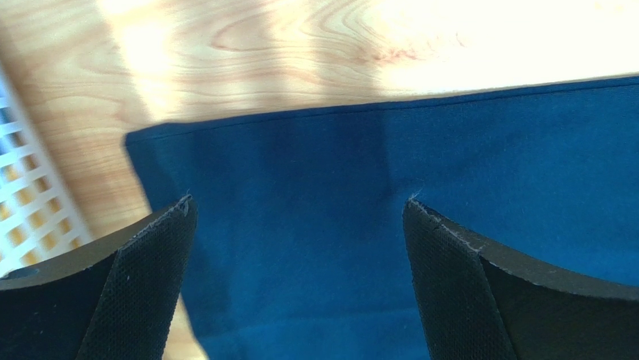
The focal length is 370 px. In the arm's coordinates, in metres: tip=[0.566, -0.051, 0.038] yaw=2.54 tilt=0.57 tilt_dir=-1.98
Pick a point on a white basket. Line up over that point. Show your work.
White basket: pixel (7, 223)
Where the gripper would land: (303, 186)
Error right in the image ~ -0.112 m
Error up in the image ~ -0.004 m
Image right, in the arm's axes = (cos(yaw), sin(yaw)) = (cos(2.54), sin(2.54)) = (-0.824, 0.566)
Image up, in the arm's axes = (-sin(yaw), cos(yaw)) = (-0.566, -0.824)
Move = error right * image right + error up * image up = -0.112 * (-0.824, 0.566) + (-0.004) * (-0.566, -0.824) = (0.095, -0.060) m
New position = tip + move = (0.566, -0.051) + (0.095, -0.060) = (0.661, -0.111) m
Distance to move = sqrt(0.095**2 + (-0.060)**2) = 0.112 m
Lined up before moving (within 0.02 m)? 0.112 >= 0.02, so no
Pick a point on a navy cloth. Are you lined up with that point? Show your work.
Navy cloth: pixel (528, 161)
Where the gripper would land: (303, 186)
Error right in the image ~ 0.094 m
Error up in the image ~ 0.017 m
Image right, in the arm's axes = (cos(yaw), sin(yaw)) = (cos(2.54), sin(2.54)) = (-0.824, 0.566)
Image up, in the arm's axes = (-sin(yaw), cos(yaw)) = (-0.566, -0.824)
Move = error right * image right + error up * image up = 0.094 * (-0.824, 0.566) + 0.017 * (-0.566, -0.824) = (-0.087, 0.039) m
New position = tip + move = (0.566, -0.051) + (-0.087, 0.039) = (0.479, -0.012) m
Distance to move = sqrt((-0.087)**2 + 0.039**2) = 0.095 m
Lined up (within 0.02 m)? 0.095 >= 0.02, so no
